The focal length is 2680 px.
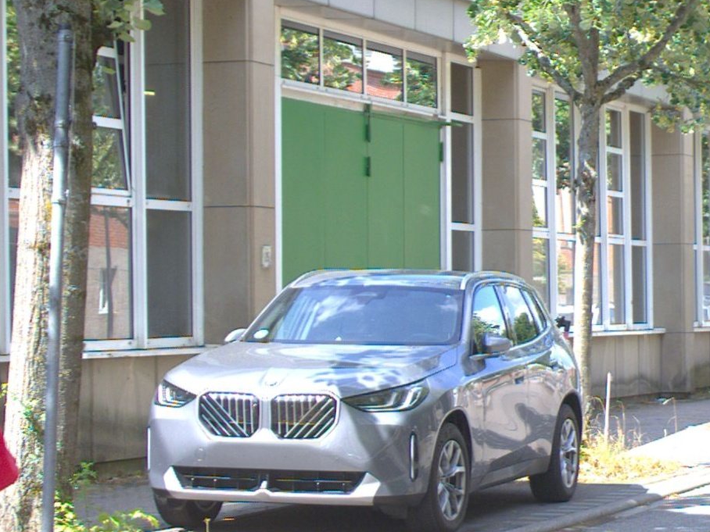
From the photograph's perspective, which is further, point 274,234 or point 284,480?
point 274,234

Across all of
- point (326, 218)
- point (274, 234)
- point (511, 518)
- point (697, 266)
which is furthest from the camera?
point (697, 266)

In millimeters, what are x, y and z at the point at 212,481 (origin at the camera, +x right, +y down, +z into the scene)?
(-867, 1302, 16294)

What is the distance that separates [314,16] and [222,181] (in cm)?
281

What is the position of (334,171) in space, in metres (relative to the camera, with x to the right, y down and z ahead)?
(-0.20, -0.90, 25.79)

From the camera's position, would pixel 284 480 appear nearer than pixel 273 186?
Yes

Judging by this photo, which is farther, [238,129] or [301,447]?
[238,129]

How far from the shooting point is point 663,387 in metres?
36.5

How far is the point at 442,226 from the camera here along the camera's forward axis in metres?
28.5

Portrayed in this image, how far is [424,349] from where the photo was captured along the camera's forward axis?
17074 mm

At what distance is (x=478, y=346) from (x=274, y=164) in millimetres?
6049

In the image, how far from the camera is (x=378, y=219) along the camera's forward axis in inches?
1053

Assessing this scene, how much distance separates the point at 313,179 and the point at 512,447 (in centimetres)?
842

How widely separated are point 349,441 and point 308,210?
9.27 metres

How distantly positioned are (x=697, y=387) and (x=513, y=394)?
66.6ft

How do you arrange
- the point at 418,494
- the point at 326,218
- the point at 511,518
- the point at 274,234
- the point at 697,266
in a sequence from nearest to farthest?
the point at 418,494 < the point at 511,518 < the point at 274,234 < the point at 326,218 < the point at 697,266

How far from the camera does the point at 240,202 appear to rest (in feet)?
75.9

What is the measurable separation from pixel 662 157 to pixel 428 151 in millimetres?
9888

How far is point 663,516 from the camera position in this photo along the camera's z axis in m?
18.6

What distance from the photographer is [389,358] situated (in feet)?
55.4

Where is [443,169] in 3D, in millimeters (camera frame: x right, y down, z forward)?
(952, -1029, 28653)

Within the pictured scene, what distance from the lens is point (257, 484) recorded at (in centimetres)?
1612

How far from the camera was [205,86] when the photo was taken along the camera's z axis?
23.3 m
